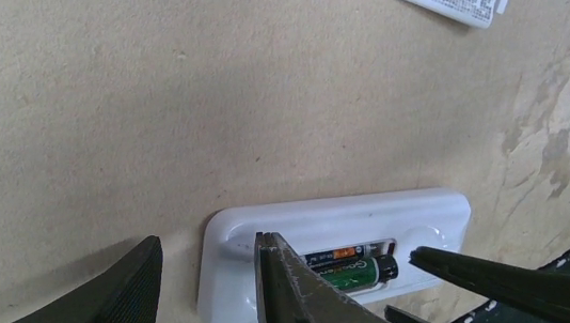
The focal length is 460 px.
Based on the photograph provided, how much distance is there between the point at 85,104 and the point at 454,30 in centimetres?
15.5

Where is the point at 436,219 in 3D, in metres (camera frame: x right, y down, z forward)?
(0.064, 0.025, 0.205)

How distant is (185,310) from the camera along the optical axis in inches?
6.77

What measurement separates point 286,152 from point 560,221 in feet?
0.75

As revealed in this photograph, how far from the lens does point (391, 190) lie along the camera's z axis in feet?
0.70

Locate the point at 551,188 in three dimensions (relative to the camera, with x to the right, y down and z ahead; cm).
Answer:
(15.9, 1.7, 29.2)

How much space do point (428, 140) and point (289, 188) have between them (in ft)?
0.25

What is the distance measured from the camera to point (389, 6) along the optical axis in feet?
0.59

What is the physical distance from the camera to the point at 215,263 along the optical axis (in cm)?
15.5

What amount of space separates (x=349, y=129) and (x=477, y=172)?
0.09 m

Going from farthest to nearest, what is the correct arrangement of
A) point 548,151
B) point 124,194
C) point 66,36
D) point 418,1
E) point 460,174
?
1. point 548,151
2. point 460,174
3. point 418,1
4. point 124,194
5. point 66,36

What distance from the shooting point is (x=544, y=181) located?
0.28 metres

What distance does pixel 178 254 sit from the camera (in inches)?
6.40

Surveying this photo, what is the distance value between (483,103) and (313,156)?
0.10 meters

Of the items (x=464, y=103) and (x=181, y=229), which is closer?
(x=181, y=229)

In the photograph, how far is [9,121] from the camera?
0.393 ft

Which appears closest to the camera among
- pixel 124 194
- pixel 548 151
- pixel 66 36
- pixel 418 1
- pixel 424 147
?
pixel 66 36

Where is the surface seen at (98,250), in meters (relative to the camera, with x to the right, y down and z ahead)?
(-0.062, 0.029, 0.146)

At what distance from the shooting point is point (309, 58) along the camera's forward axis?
0.552 feet

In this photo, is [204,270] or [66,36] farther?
[204,270]

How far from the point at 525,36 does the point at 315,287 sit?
19.2 centimetres

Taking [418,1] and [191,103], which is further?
[418,1]

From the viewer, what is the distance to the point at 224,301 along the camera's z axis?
6.25 inches
